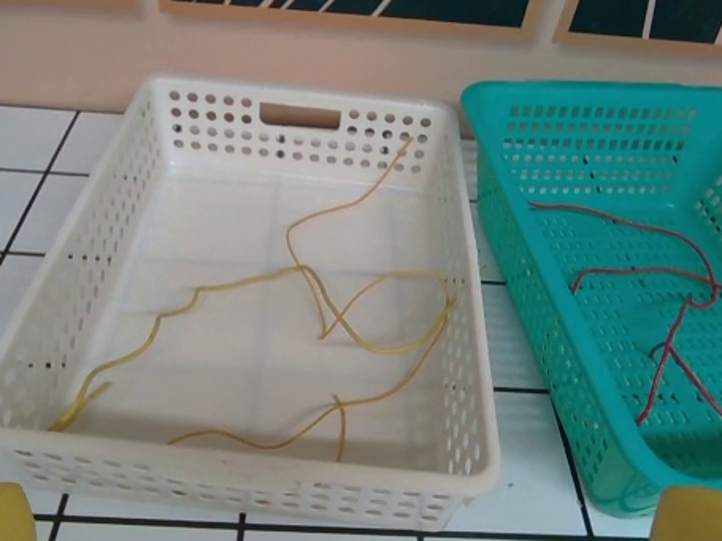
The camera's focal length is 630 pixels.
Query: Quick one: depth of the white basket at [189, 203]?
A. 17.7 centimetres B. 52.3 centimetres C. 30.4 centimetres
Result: B.
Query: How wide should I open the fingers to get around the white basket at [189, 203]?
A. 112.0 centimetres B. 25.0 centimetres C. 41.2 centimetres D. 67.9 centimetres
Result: B.
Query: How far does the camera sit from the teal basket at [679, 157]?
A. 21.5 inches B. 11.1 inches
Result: A.
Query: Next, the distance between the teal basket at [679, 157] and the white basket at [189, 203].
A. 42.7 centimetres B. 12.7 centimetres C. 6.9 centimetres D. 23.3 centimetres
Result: A.
